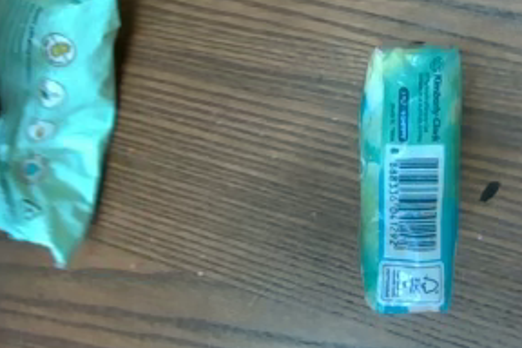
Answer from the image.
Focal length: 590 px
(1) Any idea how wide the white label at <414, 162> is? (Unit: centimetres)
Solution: 1.6 centimetres
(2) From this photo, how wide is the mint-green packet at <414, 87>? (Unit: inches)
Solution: 1.0 inches
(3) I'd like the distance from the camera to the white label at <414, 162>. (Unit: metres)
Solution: 0.160 metres
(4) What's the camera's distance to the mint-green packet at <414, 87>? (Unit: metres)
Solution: 0.159 metres
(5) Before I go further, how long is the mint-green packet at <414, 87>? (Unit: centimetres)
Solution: 7.3 centimetres
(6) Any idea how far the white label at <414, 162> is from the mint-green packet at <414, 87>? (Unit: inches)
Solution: 0.8 inches
